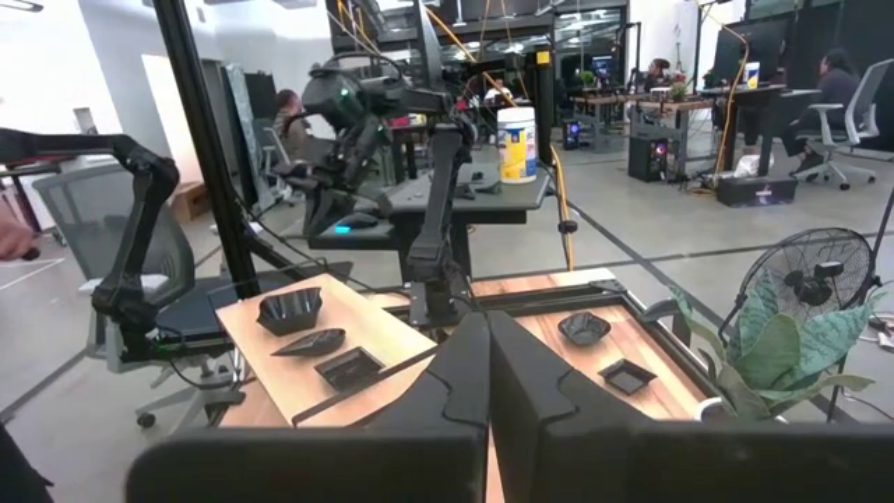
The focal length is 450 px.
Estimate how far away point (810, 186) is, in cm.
428.8
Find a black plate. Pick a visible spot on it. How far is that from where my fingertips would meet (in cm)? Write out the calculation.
Where the fingertips would meet: at (487, 332), depth: about 10.9 cm
Black plate: at (629, 377), depth: about 68.3 cm
Ahead = object depth - fingertip depth = 68.3 - 10.9 = 57.4 cm
Right of the fingertips: about 27.1 cm
Down from the fingertips: about 16.8 cm
Straight-line distance = sqrt(ahead^2 + right^2 + down^2) = sqrt(57.4^2 + 27.1^2 + 16.8^2) = 65.7 cm
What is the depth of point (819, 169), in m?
4.230
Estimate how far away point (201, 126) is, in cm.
74.0
